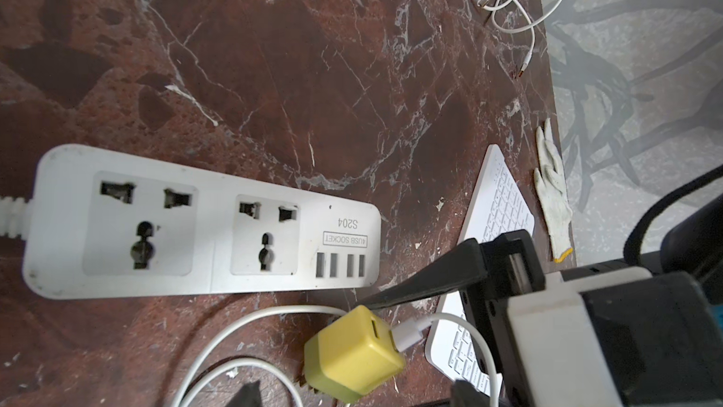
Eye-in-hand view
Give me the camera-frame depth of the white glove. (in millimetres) 489 mm
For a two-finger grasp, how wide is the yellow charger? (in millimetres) 53 mm
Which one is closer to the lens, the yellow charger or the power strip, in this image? the power strip
